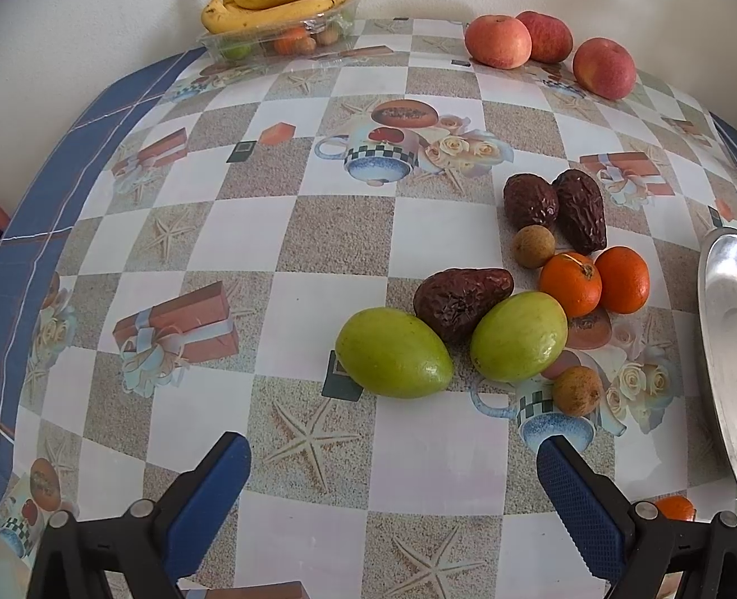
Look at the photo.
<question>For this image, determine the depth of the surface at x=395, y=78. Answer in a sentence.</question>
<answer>The distance between the camera and the surface at x=395, y=78 comes out to 27.7 cm.</answer>
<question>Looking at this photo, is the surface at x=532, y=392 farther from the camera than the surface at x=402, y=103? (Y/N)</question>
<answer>N</answer>
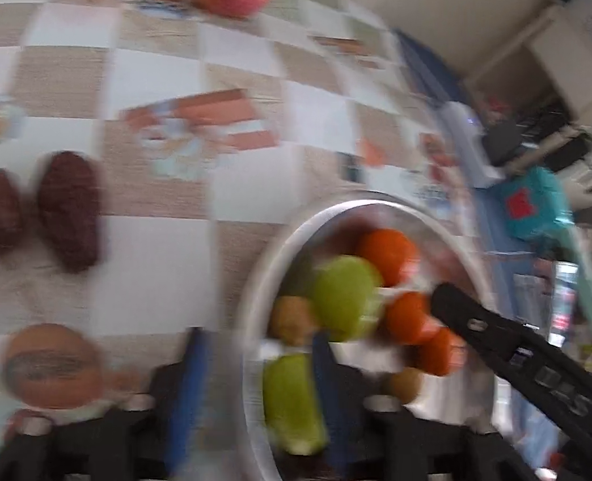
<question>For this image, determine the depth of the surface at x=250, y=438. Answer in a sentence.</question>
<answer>The distance between the camera and the surface at x=250, y=438 comes out to 12.5 cm.</answer>
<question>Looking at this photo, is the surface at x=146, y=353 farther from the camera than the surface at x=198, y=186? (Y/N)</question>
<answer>N</answer>
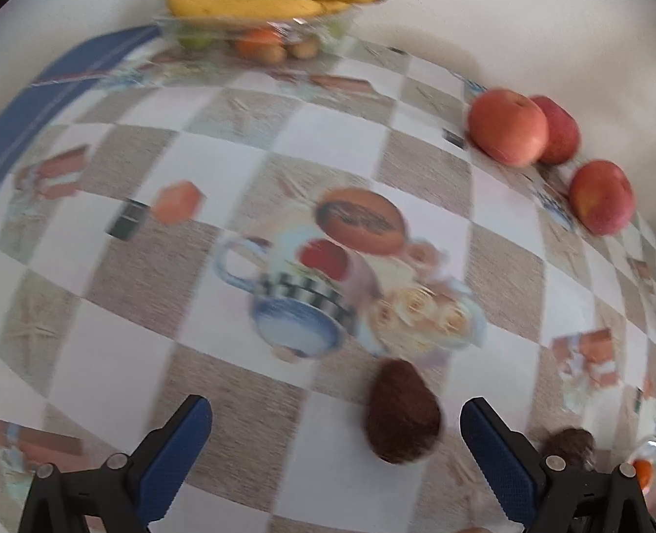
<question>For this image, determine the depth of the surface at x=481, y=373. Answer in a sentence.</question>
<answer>The distance between the camera and the surface at x=481, y=373 comes out to 13.7 cm.</answer>
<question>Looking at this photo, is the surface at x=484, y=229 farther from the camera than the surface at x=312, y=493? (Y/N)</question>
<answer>Y</answer>
